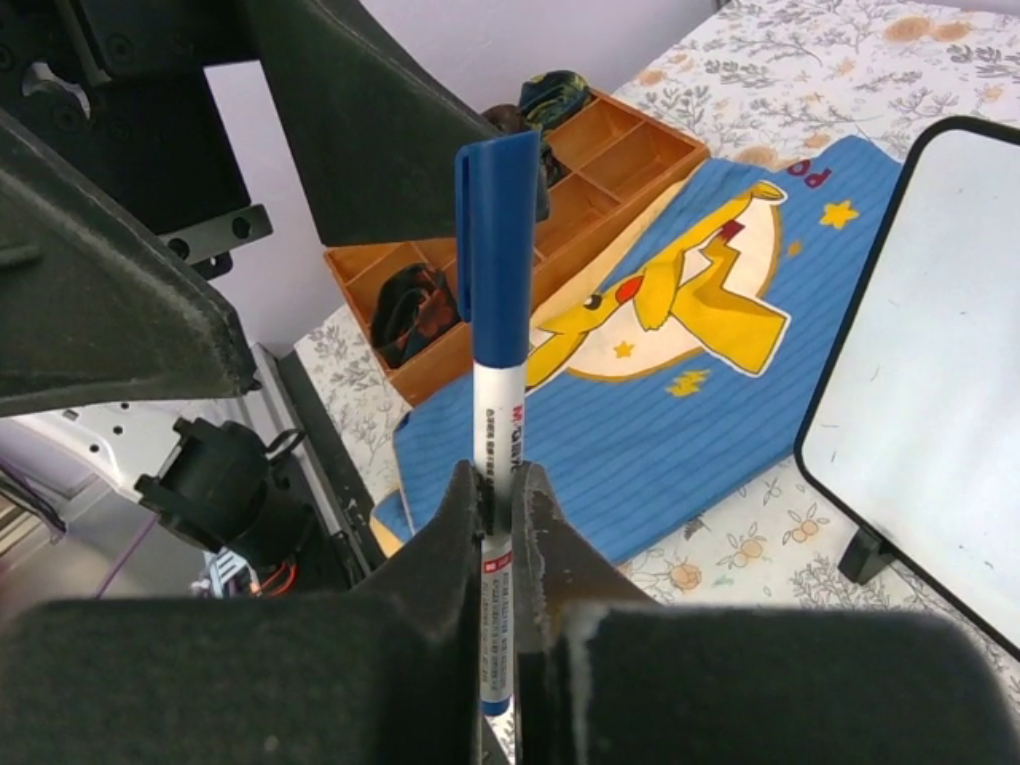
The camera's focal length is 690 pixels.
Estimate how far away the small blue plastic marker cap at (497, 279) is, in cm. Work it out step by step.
True span: about 4.0 cm
Opposite edges: (497, 139), (497, 367)
Apparent span = 367 - 139 = 228 px
Distance from the camera = focal length * true span / apparent span = 690 * 4.0 / 228 = 12.1 cm
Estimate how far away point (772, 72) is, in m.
0.70
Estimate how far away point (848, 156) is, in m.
0.55
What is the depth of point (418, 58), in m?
0.73
